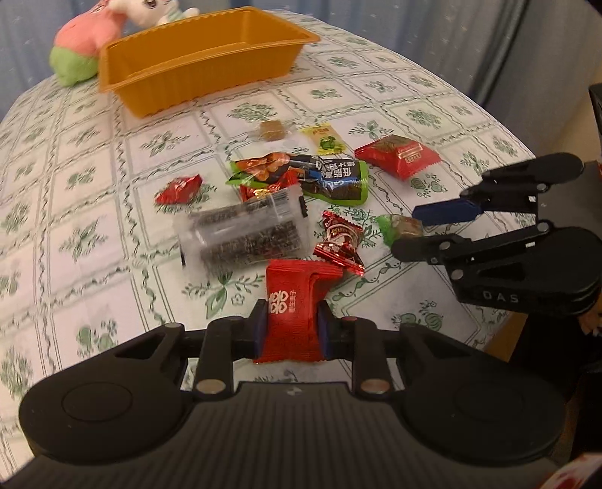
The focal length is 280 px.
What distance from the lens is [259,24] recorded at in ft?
1.172

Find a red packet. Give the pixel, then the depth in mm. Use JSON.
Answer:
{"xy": [295, 301], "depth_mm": 141}

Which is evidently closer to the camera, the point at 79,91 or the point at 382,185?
the point at 382,185

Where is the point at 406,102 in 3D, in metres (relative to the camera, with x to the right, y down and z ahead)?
(0.154, -0.185, 0.330)

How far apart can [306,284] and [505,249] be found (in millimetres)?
110

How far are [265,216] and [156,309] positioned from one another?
0.315 ft

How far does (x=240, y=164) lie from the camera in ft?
0.730

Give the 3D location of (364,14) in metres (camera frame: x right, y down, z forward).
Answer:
(0.240, -0.764, 0.710)

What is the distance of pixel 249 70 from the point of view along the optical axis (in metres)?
0.296

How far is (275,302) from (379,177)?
16.0cm

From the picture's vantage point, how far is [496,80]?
87.2 cm

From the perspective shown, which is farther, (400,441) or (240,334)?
(240,334)

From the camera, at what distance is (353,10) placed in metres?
0.699

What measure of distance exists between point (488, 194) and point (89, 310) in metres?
0.296

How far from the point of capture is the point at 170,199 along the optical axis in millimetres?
204

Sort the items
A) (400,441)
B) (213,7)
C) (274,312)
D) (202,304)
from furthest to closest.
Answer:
(213,7) → (202,304) → (274,312) → (400,441)

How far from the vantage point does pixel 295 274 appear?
0.148 metres

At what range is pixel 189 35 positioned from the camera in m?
0.346
